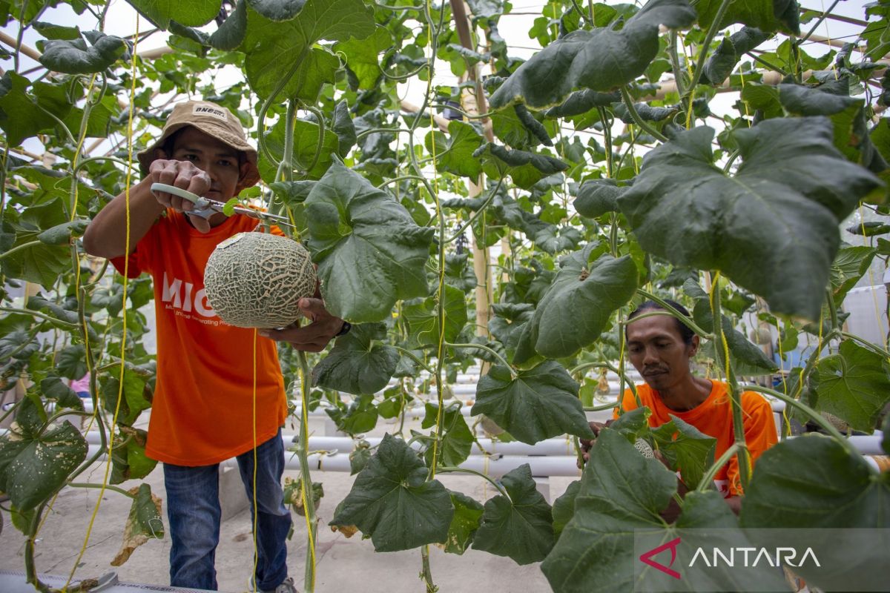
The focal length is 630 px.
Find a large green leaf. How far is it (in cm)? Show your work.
Location: (751, 208)
Opposite edges: (618, 201), (847, 213)
Size in pixels = sqrt((847 - 618)^2 + (213 - 201)^2) = 229 px
Physical size ≈ 22.6 cm
Distance from the camera = focal length * physical size / size in pixels = 630 * 22.6 / 229 = 62.2 cm
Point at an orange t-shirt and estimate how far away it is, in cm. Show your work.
Location: (202, 353)
Opposite edges: (172, 210), (223, 458)
Size in pixels = sqrt((223 - 172)^2 + (458 - 210)^2) = 253 px
Physical size ≈ 59.8 cm
Distance from the camera = focal length * physical size / size in pixels = 630 * 59.8 / 253 = 148.9 cm
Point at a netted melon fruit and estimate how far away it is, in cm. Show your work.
Location: (258, 280)
Opposite edges: (204, 285), (314, 276)
Size in pixels = sqrt((314 - 204)^2 + (285 - 276)^2) = 110 px
Physical size ≈ 15.4 cm
Distance from the camera = focal length * physical size / size in pixels = 630 * 15.4 / 110 = 88.2 cm
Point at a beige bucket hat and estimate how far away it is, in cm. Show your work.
Location: (209, 126)
Opposite edges: (164, 125), (255, 150)
Size in pixels = sqrt((255 - 164)^2 + (150 - 125)^2) = 94 px
Physical size ≈ 19.4 cm
Distance from the camera = focal length * physical size / size in pixels = 630 * 19.4 / 94 = 130.0 cm
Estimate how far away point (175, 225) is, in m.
1.499
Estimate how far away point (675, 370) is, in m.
1.643
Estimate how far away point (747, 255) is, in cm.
58.8
